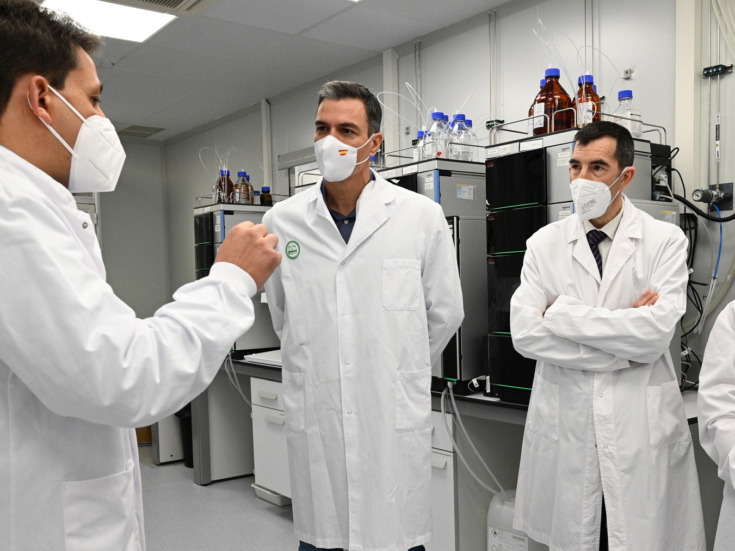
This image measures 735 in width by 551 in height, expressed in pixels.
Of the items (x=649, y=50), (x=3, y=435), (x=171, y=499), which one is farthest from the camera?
(x=171, y=499)

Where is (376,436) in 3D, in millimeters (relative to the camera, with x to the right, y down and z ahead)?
(24, 393, 1613)

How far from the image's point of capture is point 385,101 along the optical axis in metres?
4.21

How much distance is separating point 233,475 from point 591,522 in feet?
10.1

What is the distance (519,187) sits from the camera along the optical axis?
7.28 ft

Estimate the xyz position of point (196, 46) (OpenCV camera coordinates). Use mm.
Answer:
(-1024, -1377, 4054)

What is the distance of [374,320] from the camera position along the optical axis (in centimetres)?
164

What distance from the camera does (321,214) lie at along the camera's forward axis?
1.71m

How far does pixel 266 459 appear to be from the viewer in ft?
12.2

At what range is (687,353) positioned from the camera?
250cm

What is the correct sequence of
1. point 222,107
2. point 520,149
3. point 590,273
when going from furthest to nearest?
1. point 222,107
2. point 520,149
3. point 590,273

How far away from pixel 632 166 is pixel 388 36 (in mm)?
2248

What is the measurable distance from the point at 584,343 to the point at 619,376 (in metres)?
0.14

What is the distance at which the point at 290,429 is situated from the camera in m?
1.70

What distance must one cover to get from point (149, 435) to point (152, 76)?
110 inches

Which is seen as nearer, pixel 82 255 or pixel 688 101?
pixel 82 255

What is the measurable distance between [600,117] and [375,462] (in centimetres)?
143

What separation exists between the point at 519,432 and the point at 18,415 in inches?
85.4

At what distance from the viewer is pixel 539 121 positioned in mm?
2343

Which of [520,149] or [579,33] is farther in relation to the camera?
[579,33]

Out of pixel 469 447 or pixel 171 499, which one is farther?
pixel 171 499

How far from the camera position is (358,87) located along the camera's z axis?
1.78m

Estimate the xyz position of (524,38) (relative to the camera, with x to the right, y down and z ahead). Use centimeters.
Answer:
(80, -121, 331)
